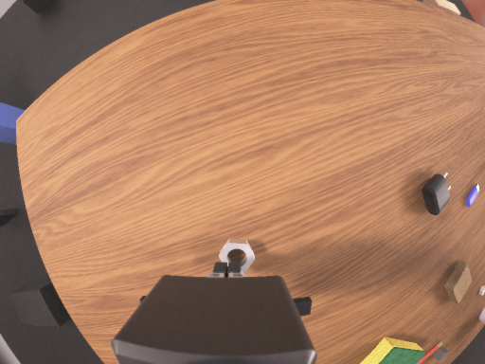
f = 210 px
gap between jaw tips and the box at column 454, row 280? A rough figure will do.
From the fingertips, the distance to the box at column 454, row 280 comes to 34 cm.
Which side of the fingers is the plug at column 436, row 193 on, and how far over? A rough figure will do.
The left-right offset of the plug at column 436, row 193 with respect to the end effector is 22 cm right.
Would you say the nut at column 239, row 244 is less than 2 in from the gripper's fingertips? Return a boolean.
True
